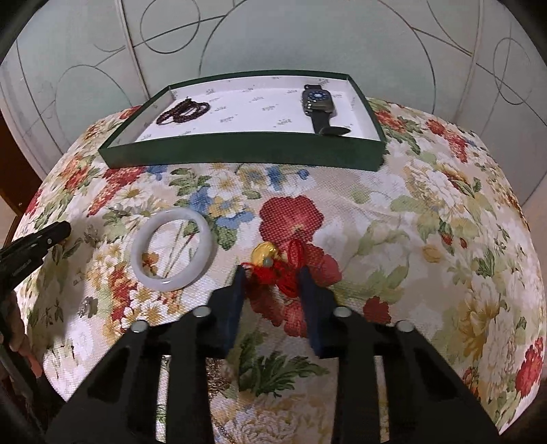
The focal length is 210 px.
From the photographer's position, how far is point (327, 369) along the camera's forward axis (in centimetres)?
9.4

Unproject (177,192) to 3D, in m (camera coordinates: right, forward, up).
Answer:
(-0.087, 0.177, 0.026)

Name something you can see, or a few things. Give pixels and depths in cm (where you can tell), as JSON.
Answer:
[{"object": "white jade bangle", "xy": [173, 249]}, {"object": "dark bead bracelet", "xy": [182, 111]}, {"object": "black smartwatch", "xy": [319, 102], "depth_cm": 22.4}, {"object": "gold bead", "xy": [264, 253], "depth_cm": 13.3}, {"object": "green tray", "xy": [239, 150], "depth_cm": 18.0}]

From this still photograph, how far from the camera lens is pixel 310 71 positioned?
10.65 inches

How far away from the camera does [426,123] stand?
0.802 ft

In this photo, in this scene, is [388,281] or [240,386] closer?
[240,386]

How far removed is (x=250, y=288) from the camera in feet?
0.41

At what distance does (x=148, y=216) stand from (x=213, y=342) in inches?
5.63

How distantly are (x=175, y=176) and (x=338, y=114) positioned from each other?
21.2cm

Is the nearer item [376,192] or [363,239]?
[363,239]

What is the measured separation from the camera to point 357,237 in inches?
5.55

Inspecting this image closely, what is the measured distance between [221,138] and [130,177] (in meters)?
0.13

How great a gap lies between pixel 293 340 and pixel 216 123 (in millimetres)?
253

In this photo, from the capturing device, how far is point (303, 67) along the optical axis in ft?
1.00

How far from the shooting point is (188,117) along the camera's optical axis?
256mm

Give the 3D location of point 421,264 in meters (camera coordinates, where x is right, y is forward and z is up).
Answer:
(0.109, 0.124, -0.032)

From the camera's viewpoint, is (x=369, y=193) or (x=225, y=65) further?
(x=225, y=65)

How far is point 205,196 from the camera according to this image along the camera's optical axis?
0.17 meters
